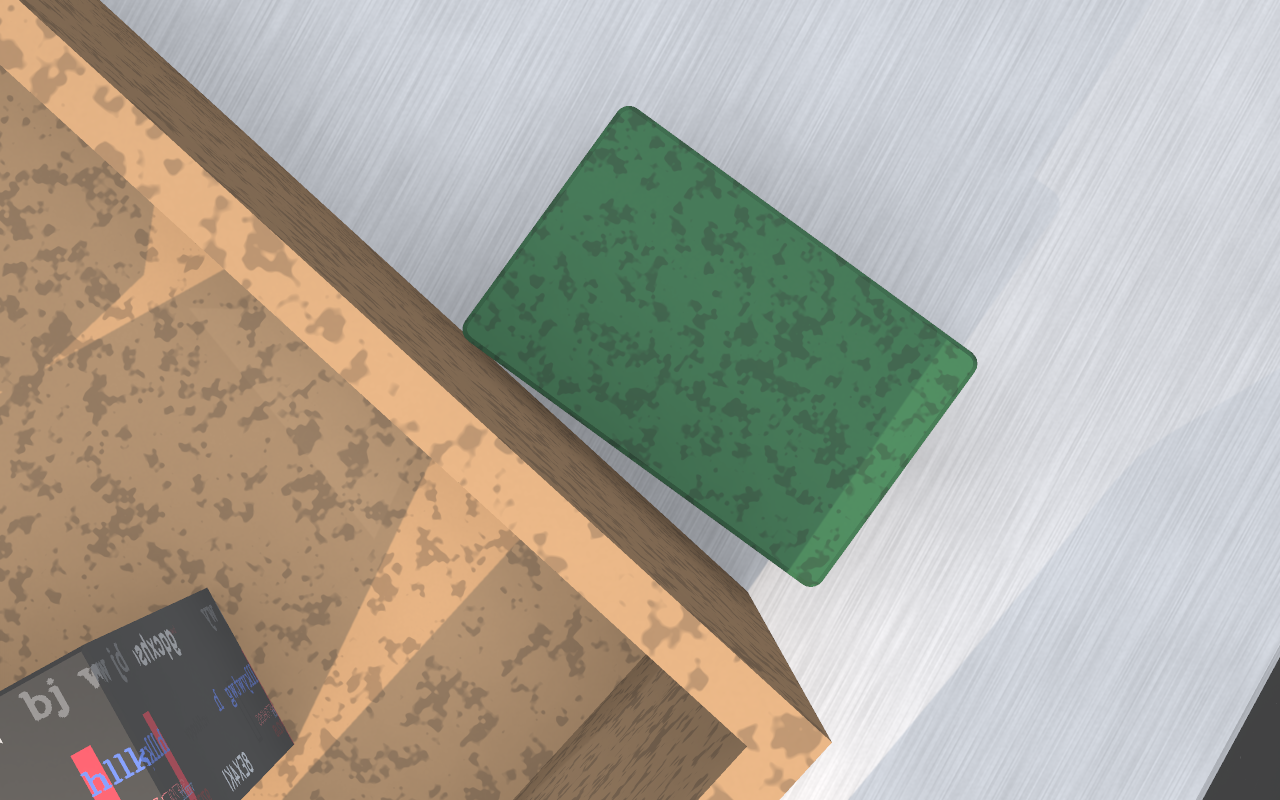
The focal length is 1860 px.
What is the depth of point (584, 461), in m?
0.334
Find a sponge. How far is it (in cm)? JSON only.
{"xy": [719, 346], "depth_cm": 35.9}
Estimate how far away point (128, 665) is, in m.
0.320
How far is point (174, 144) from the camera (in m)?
0.227
